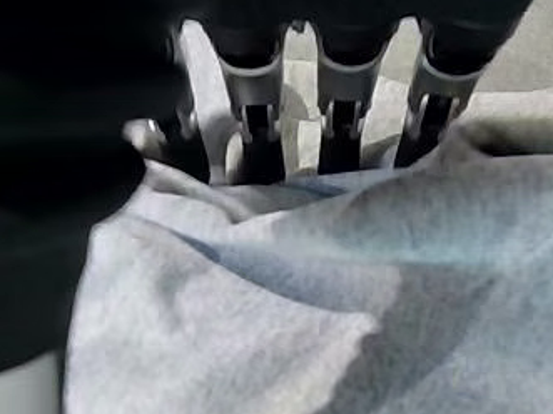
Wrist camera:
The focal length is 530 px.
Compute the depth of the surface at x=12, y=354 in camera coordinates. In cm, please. 6.0
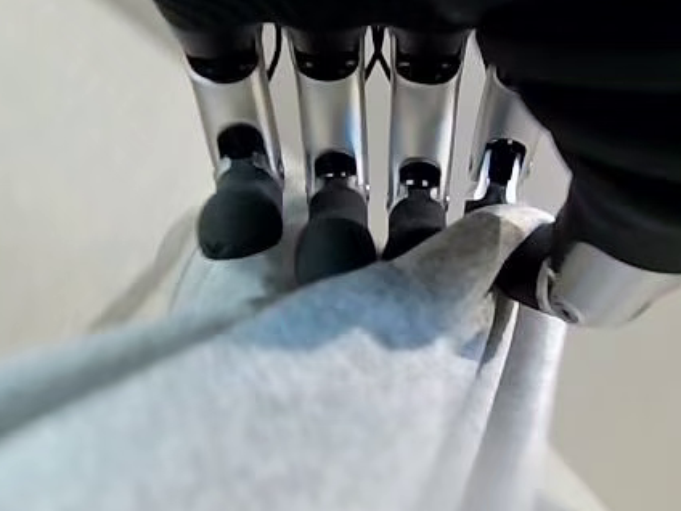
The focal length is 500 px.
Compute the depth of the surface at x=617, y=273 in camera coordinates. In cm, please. 9.0
